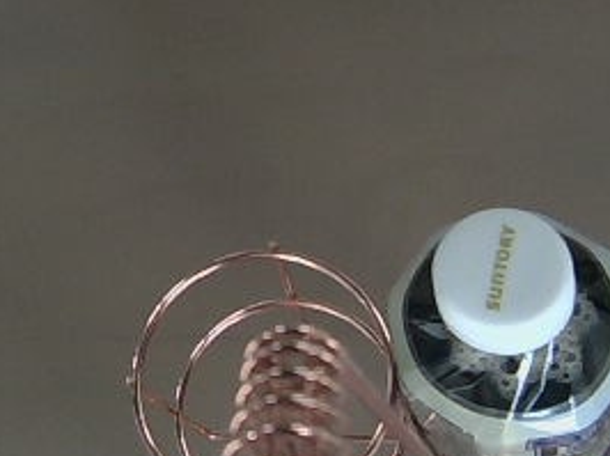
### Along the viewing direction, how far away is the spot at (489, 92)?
0.504m

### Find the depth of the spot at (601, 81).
0.494m

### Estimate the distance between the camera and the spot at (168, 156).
0.536m

